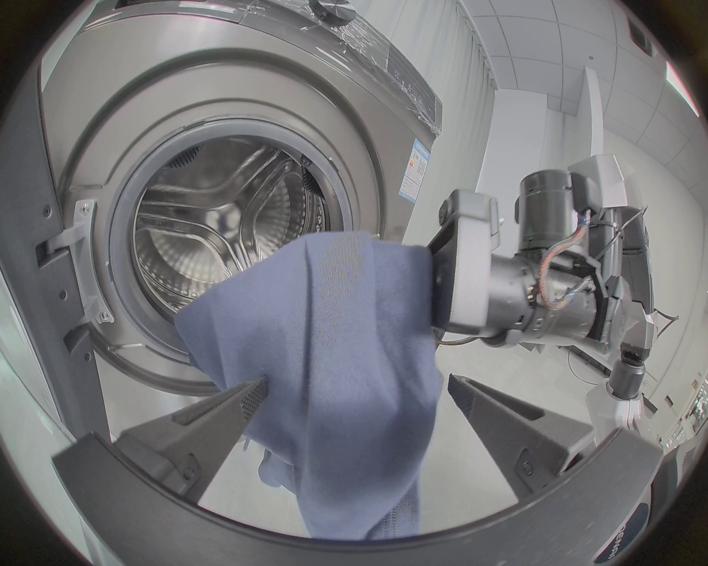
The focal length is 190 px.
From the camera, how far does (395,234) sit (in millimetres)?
367

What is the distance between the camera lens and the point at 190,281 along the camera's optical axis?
1.293 feet

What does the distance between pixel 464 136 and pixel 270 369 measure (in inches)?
83.65

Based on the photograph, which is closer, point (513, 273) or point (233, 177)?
point (513, 273)

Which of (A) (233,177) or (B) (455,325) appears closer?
(B) (455,325)

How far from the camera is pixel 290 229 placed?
0.547m

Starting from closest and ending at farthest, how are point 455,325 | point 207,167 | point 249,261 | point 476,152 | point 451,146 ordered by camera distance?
point 455,325 → point 207,167 → point 249,261 → point 451,146 → point 476,152

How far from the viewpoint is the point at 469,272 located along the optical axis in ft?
0.223

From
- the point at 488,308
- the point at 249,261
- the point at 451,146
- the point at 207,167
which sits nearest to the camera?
the point at 488,308

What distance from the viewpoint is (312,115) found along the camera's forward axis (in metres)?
0.175

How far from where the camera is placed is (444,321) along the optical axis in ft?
0.234

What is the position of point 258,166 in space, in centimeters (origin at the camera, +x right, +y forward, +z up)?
(-23.2, 39.1, 28.1)

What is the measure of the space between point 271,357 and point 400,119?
353 millimetres

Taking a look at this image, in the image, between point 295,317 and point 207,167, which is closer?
point 295,317

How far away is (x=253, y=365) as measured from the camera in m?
0.099

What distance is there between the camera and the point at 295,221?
0.546m

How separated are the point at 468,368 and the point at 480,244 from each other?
1.081 m

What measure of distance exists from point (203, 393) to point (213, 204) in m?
0.384

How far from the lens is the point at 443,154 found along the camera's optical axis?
121.0 cm

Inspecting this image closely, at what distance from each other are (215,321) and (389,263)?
111 millimetres

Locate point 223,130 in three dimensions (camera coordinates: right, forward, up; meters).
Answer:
(-0.122, 0.126, 0.141)

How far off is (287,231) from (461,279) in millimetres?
553

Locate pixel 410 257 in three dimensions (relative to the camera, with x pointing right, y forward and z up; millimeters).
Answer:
(30, 98, 13)
